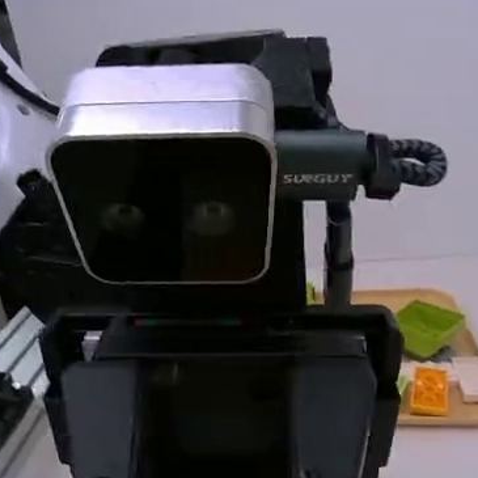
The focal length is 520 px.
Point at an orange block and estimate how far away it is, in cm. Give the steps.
Pixel: (430, 389)
Endpoints: (411, 389), (446, 392)
Size in pixels = √((446 - 411)² + (392 - 389)²) = 35 px
Real size ≈ 3.3 cm
Distance = focal length × real size / size in pixels = 520 × 3.3 / 35 = 49.0 cm
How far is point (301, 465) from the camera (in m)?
0.111
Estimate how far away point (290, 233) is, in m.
0.123
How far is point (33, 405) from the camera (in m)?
0.556
